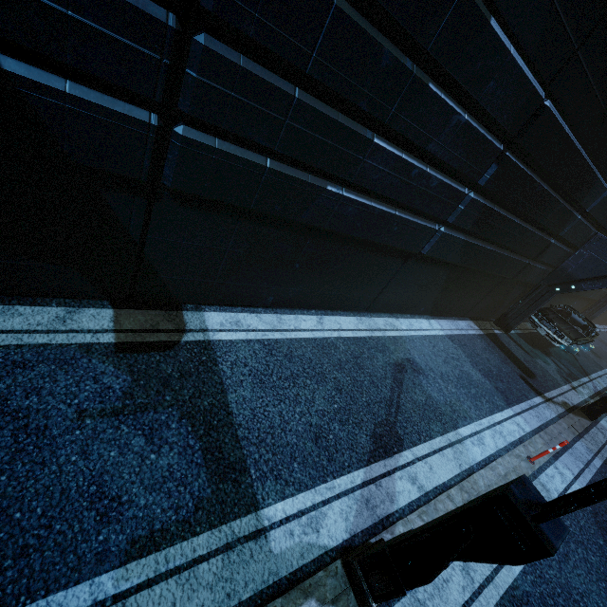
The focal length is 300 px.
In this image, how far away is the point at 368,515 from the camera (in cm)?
450

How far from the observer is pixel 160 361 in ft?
15.5

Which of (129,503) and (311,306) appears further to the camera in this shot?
(311,306)

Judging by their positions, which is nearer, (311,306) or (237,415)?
(237,415)

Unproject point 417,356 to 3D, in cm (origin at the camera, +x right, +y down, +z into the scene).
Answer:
(322, 148, 854)

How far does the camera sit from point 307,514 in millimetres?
4098

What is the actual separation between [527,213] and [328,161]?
674 cm

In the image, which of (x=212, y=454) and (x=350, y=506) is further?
(x=350, y=506)

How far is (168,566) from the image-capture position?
3102 millimetres

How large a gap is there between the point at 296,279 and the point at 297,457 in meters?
3.50

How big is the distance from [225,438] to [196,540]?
1.19 meters

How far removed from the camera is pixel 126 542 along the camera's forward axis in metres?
3.09

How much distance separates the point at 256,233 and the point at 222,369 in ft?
7.92

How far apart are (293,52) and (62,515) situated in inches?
216

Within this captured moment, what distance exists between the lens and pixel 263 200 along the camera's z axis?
467 cm

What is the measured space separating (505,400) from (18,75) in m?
11.7

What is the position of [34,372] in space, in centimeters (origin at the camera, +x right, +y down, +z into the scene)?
(-338, 87, 382)

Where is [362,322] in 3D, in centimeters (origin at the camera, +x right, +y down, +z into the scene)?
(165, 54, 846)

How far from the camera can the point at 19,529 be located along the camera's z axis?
2.82m

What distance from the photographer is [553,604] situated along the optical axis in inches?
190

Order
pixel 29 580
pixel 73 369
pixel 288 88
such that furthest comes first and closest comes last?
pixel 73 369 > pixel 288 88 > pixel 29 580

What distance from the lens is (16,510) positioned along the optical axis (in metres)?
2.90

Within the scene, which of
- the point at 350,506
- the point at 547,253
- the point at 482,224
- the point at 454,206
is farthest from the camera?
the point at 547,253
